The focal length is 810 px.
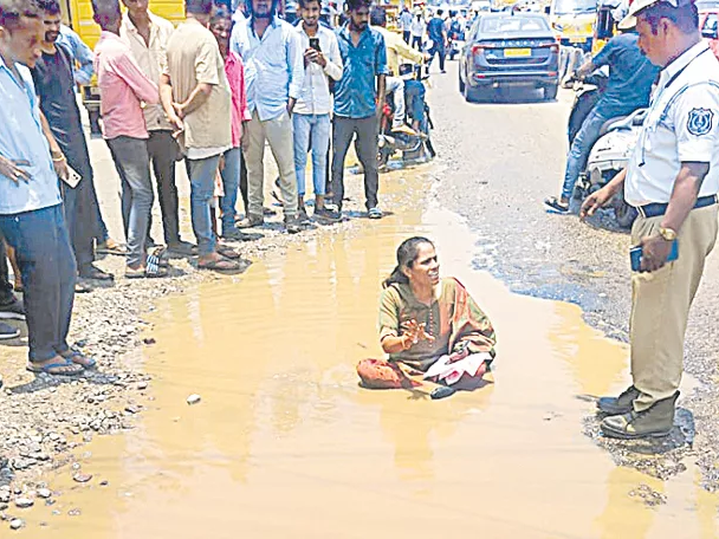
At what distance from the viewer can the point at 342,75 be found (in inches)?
327

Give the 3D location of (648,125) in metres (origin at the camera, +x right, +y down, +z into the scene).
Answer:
(1.37, -0.68, 3.84)

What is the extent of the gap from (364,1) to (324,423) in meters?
5.01

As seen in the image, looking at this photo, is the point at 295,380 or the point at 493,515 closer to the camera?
the point at 493,515

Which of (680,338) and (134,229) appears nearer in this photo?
(680,338)

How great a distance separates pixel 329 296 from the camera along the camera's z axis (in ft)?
21.4

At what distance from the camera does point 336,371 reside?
512cm

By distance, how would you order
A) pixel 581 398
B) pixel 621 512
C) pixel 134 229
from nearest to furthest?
pixel 621 512 < pixel 581 398 < pixel 134 229

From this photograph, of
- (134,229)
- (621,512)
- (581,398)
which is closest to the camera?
(621,512)

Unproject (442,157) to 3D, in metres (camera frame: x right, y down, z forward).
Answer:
(1.25, -1.67, 12.15)

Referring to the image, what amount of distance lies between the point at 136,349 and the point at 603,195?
3.18 m

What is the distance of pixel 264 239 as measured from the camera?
26.5 feet

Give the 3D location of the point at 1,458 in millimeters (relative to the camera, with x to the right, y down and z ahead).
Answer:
(-1759, 927, 4012)

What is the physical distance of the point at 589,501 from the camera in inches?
143

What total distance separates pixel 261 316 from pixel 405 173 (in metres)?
5.52

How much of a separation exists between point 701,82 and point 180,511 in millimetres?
3035

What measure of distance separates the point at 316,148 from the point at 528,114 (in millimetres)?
8637

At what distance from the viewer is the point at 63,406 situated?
4.62 meters

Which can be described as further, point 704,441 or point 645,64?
point 645,64

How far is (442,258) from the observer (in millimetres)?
7351

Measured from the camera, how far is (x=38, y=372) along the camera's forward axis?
4.97m

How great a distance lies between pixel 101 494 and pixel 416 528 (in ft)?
4.86

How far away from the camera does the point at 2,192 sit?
14.7 feet
